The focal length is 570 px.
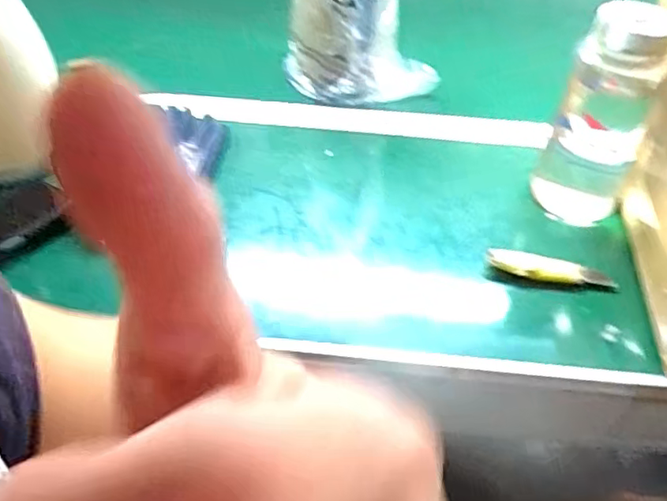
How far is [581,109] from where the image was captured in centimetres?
53.1

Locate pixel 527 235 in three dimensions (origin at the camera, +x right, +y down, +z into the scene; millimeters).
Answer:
(194, -15, 567)

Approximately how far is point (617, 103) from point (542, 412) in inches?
11.79

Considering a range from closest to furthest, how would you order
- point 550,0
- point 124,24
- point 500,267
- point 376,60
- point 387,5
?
point 500,267 → point 387,5 → point 376,60 → point 550,0 → point 124,24

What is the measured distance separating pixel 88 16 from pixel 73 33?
0.082 m

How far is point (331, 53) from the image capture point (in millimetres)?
700

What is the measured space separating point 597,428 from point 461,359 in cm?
20.4

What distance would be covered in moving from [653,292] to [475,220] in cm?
17.6

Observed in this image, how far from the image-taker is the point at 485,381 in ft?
1.566

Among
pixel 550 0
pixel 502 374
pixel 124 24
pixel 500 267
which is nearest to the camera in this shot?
pixel 502 374

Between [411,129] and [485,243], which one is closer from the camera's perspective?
[485,243]

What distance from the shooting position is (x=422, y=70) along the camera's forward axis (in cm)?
73.1

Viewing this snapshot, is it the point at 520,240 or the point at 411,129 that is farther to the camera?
the point at 411,129

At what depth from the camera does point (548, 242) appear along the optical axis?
561mm

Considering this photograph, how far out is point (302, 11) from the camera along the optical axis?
70.0 cm

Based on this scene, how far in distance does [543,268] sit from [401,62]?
1.151 feet

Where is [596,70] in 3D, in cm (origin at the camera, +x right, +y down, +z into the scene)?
(23.0, -15.7, 49.5)

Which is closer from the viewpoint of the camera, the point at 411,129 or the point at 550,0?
the point at 411,129

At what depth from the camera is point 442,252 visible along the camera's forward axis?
558 mm

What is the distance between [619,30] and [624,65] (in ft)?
0.110

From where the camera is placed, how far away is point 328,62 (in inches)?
27.91

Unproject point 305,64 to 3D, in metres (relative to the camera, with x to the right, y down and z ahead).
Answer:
(-0.036, -0.241, 0.735)

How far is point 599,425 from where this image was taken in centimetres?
56.0
